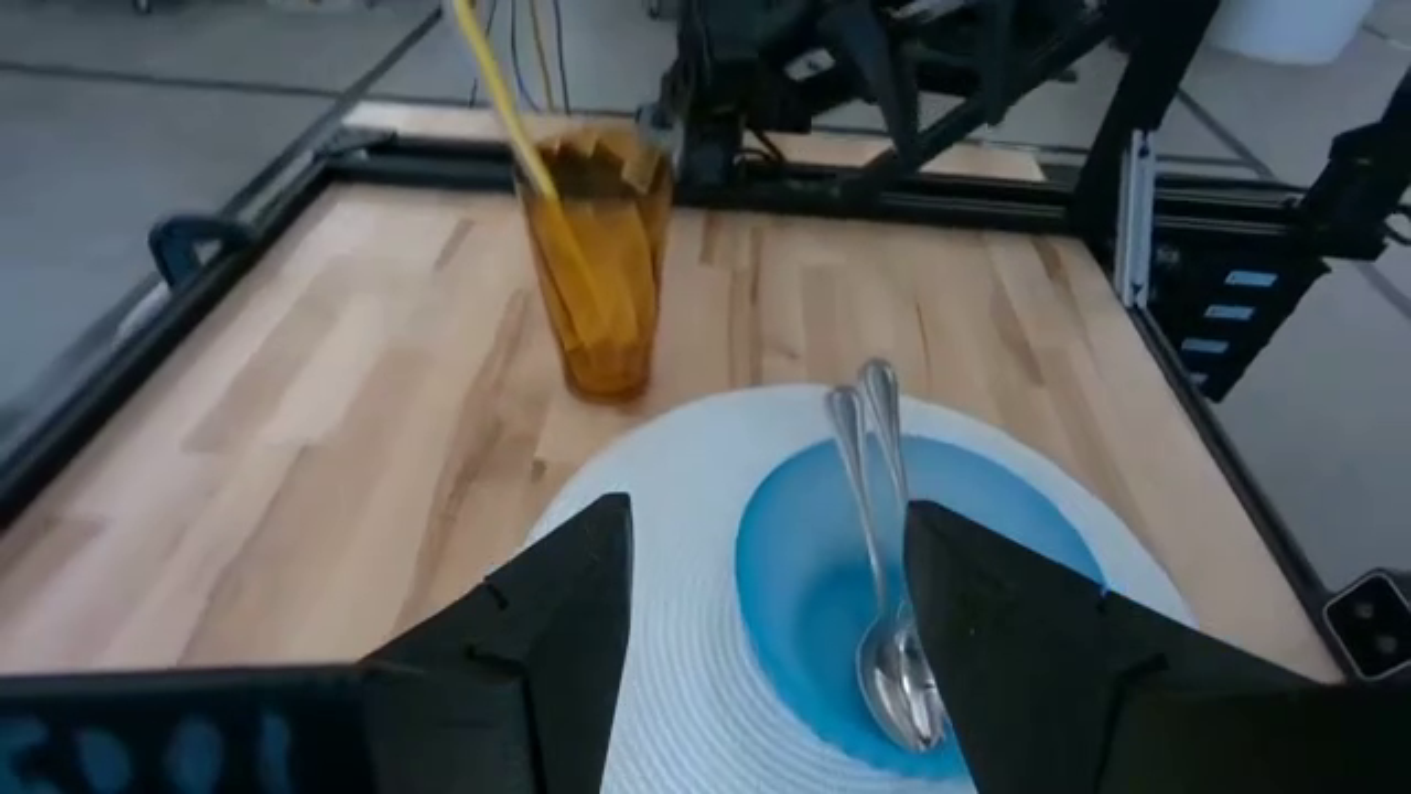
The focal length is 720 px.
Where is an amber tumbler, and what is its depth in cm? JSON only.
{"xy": [596, 232], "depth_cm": 40.8}
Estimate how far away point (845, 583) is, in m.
0.397
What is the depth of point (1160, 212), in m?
0.726
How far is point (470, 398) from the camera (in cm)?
49.0
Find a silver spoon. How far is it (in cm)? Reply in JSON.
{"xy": [885, 680], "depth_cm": 35.6}
